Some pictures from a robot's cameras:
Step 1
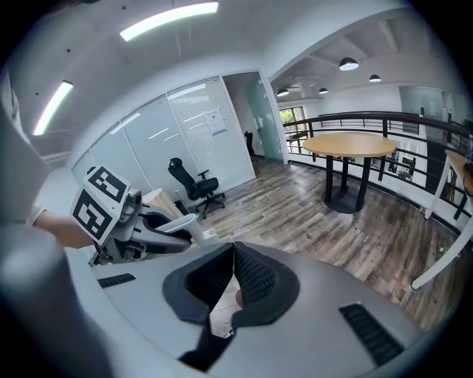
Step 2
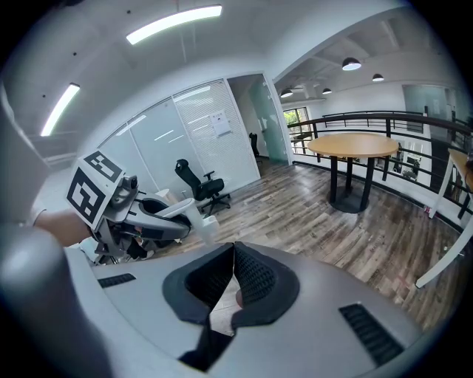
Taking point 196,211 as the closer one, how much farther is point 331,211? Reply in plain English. Just about 86cm.
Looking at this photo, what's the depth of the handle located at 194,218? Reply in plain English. It's 19cm away.
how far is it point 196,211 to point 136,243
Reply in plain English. ~199cm
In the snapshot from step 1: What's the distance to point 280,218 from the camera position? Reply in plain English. Estimated at 130cm.
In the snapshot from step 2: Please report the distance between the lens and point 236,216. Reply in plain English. Estimated at 172cm.
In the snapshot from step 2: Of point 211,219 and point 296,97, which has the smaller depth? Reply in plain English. Point 211,219 is nearer the lens.
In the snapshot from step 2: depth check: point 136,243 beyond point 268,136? no
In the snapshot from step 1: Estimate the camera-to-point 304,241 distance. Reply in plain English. Around 92cm.
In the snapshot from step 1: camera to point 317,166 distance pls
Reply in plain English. Around 195cm.
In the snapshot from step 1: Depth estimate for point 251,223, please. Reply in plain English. Maybe 141cm.
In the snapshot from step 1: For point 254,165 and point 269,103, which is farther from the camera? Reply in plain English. Point 254,165 is farther.
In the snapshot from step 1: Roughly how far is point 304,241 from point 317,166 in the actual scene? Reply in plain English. Around 171cm.
